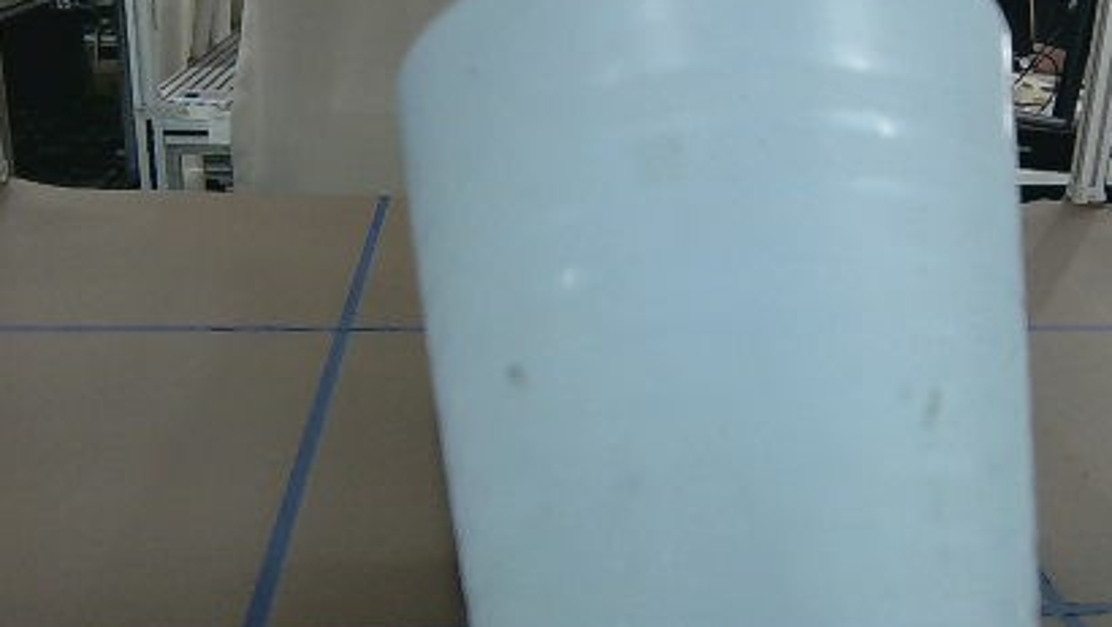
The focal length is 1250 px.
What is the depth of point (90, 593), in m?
0.607
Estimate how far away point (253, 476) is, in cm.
72.9
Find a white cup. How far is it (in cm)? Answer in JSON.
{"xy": [709, 147], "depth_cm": 13.2}
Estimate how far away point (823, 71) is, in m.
0.138
